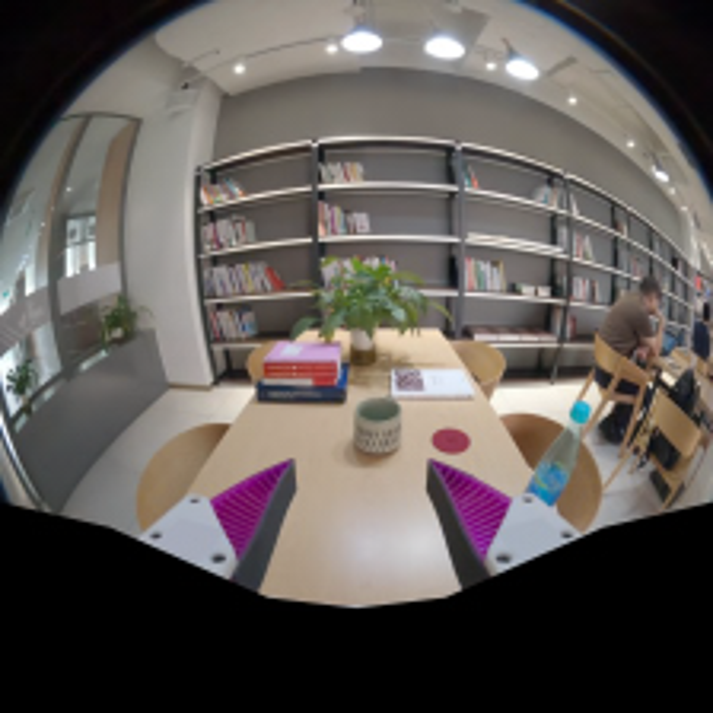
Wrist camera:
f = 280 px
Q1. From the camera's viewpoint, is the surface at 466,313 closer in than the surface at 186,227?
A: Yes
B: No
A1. B

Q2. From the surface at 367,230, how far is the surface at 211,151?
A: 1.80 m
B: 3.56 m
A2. A

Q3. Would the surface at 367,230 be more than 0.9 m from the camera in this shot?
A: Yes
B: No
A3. A

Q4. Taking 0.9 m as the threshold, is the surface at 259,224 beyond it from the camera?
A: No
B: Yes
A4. B

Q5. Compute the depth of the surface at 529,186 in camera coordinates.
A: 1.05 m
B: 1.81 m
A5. B

